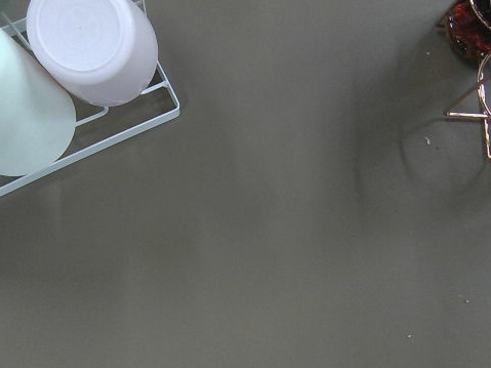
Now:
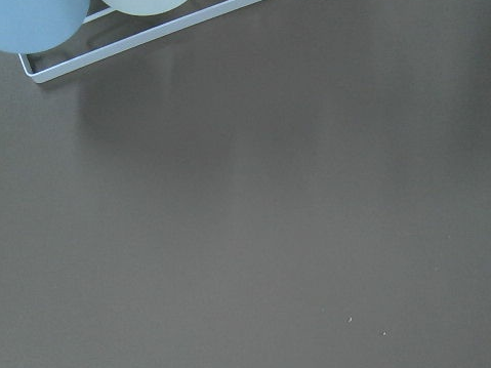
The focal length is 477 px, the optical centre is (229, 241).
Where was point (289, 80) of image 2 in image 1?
[168, 201]
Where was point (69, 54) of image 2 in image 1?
out of view
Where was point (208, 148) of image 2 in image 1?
[101, 269]
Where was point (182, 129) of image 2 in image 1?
[75, 255]
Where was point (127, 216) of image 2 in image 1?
[29, 342]
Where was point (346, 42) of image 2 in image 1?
[214, 163]
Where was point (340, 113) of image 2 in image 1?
[216, 224]
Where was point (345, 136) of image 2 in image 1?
[223, 245]
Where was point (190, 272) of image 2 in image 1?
out of view
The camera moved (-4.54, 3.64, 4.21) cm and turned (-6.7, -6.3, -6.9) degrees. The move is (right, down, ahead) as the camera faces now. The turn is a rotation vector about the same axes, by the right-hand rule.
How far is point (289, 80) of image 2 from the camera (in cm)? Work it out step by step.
In image 1: (168, 201)
Lens distortion: small
Without the rotation = (168, 201) rotated by (6.7, 6.3, 6.9) degrees = (229, 141)
Disparity in y = 141 − 80 = 61 px
Pixels from centre = 141 − 241 = -100 px
Depth = (focal length × move down − pixels from centre × move ahead) / disparity = (477 × 3.64 − (-100) × 4.21) / 61 = (1736.28 − (-421)) / 61 = 2157.28 / 61 = 35.4 cm
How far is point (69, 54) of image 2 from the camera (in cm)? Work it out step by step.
In image 1: out of view, so can't triangulate
Estimated depth ≈ 35.8 cm
